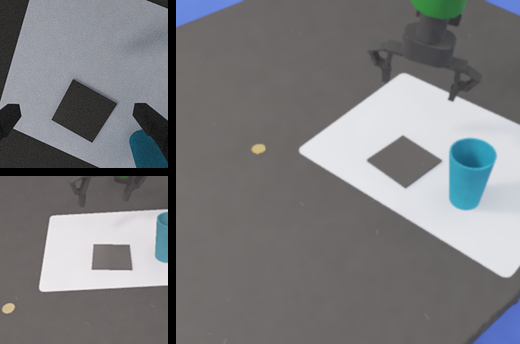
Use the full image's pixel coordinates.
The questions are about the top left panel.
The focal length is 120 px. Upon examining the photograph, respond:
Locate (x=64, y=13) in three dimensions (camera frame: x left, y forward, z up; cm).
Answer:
(3.2, 20.5, 12.0)

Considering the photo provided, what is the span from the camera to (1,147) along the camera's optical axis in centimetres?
26.1

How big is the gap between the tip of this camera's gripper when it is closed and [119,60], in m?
0.139

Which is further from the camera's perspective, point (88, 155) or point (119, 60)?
point (88, 155)

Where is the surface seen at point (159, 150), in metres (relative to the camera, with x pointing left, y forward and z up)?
(-0.100, 0.165, -0.089)

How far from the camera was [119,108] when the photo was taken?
0.740 feet

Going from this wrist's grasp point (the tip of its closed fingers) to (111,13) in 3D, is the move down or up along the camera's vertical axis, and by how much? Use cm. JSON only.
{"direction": "up", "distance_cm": 13.7}

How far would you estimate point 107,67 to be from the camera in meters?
0.215

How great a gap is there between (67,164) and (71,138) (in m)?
0.061

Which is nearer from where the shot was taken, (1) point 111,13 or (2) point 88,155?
(1) point 111,13

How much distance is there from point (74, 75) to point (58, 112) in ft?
0.254

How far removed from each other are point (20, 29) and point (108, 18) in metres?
0.156

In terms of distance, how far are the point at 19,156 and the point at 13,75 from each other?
0.590ft

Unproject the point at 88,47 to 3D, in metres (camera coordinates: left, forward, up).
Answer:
(-0.008, 0.212, 0.063)

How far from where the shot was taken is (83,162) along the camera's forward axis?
25.1 centimetres

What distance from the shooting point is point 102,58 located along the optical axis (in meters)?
0.213

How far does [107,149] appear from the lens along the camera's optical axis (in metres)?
0.241

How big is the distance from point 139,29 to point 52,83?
176 millimetres

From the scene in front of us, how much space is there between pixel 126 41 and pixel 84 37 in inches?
2.78

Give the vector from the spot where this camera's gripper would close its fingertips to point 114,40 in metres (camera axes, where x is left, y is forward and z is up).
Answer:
(-0.057, 0.100, 0.097)

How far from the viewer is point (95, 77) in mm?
219

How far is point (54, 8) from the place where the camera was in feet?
0.674

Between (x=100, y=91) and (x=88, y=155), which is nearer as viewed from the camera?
(x=100, y=91)

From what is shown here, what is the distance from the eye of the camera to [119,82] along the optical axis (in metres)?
0.218
